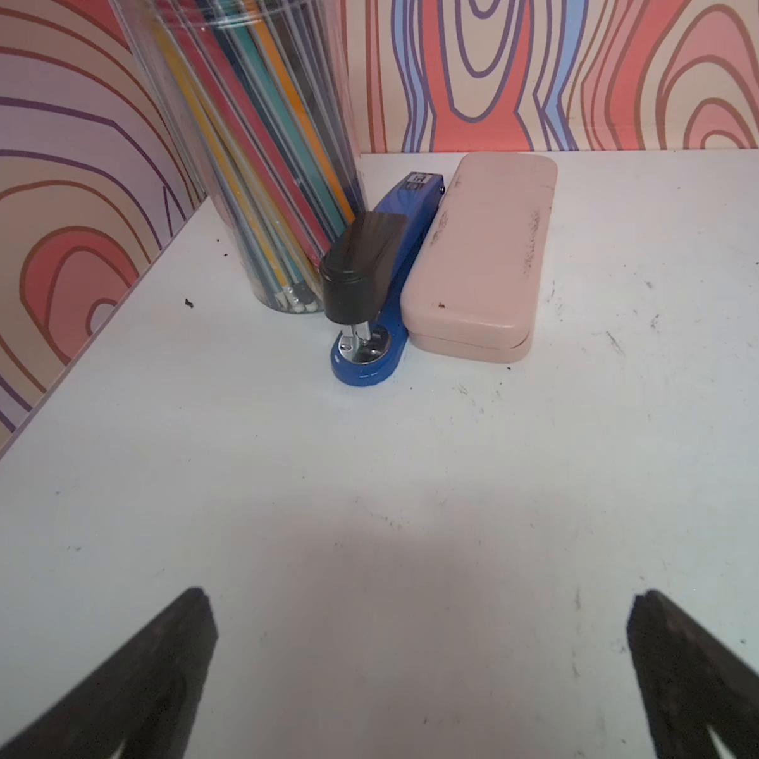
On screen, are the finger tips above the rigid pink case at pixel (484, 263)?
No.

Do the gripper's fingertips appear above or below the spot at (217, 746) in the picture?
Above.

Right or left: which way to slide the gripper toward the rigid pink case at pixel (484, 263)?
Right.

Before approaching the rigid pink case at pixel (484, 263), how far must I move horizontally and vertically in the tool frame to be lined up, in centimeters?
3.6 cm right, 3.4 cm up.

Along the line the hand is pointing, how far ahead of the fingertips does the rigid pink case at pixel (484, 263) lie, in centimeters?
~16.5 cm.

